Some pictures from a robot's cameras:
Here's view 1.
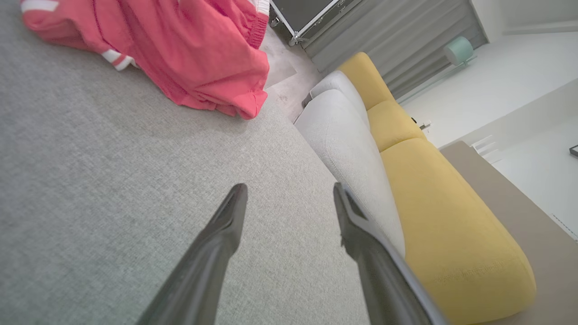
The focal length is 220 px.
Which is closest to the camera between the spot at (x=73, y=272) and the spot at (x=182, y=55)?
the spot at (x=73, y=272)
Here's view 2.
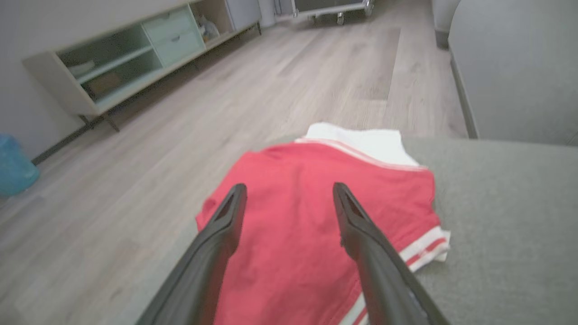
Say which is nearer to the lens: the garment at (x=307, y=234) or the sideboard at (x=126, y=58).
The garment is closest.
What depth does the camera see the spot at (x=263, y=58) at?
Estimated at 183.6 centimetres.
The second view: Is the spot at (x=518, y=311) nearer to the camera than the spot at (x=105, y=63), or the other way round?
The spot at (x=518, y=311) is closest.
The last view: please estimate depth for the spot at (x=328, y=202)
Around 16.8 centimetres.
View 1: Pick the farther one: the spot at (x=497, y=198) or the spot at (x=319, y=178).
Probably the spot at (x=497, y=198).
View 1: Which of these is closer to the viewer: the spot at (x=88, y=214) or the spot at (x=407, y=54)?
That would be the spot at (x=88, y=214).
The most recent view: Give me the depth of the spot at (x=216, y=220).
About 8.2 centimetres from the camera.
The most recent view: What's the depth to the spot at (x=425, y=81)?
Roughly 108.3 centimetres from the viewpoint.
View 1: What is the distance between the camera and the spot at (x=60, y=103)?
12.8 centimetres.
